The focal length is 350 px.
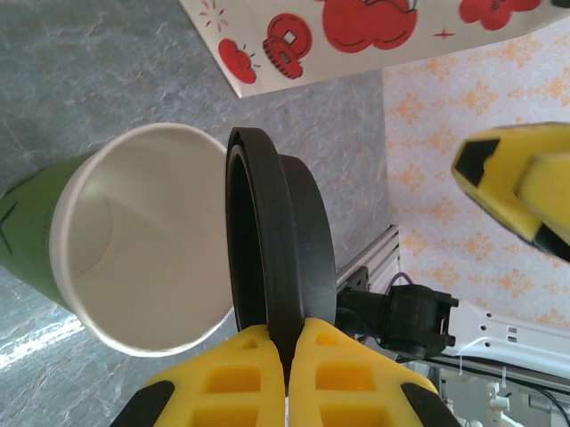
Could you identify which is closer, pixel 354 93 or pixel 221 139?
pixel 221 139

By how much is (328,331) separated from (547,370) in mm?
430

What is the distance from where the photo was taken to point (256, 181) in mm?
86

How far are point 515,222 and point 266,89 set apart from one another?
21.7 cm

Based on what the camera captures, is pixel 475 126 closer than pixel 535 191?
No

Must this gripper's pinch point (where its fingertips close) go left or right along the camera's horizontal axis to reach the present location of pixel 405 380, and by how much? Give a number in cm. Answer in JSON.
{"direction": "right", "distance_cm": 2.2}

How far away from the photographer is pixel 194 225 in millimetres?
185

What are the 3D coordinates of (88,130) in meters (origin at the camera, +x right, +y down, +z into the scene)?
(-0.116, -0.051, 0.211)

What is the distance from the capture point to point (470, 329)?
41.0 centimetres

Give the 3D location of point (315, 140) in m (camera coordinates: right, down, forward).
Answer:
(0.045, -0.095, 0.449)

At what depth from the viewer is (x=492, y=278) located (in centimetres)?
69.2

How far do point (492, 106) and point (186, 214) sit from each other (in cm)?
64.8

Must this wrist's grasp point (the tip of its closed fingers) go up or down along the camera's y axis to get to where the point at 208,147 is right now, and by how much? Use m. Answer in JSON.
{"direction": "up", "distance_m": 0.063}

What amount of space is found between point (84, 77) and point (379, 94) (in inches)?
21.91

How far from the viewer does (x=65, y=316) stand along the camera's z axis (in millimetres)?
203

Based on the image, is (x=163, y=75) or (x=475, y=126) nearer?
(x=163, y=75)

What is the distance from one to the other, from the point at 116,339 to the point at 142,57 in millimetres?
199

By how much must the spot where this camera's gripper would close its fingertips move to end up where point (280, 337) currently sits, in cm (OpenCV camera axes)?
(-0.1, -0.6, -1.3)

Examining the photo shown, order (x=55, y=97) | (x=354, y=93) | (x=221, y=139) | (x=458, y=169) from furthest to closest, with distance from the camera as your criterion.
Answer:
(x=354, y=93)
(x=221, y=139)
(x=55, y=97)
(x=458, y=169)

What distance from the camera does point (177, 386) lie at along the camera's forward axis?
62 mm

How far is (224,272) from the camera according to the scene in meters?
0.169

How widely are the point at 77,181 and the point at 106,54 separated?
0.153m

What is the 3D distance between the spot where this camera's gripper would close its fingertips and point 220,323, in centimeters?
6.5

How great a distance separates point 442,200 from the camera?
0.711 m

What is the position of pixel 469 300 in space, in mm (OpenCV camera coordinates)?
(395, 180, 726)

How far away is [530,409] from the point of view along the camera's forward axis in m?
0.634

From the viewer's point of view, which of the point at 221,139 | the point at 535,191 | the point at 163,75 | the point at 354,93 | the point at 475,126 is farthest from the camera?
the point at 475,126
